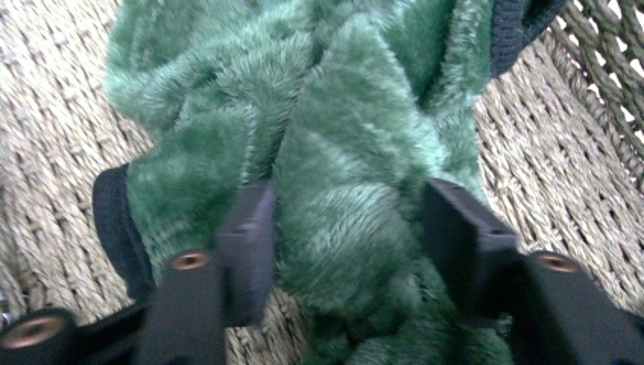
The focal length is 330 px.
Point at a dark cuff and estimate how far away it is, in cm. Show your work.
Position in the image: (114, 228)
Opposite edges: (100, 241), (137, 232)
Size in the image = sqrt((137 - 100)**2 + (241 - 232)**2) = 38 px
True size ~ 1.2 cm
Depth = focal length * true size / size in the image = 330 * 1.2 / 38 = 10.4 cm
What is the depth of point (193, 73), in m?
0.112
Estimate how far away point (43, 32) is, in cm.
15.0
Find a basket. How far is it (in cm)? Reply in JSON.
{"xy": [46, 114], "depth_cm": 14.5}
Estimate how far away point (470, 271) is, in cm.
7.3
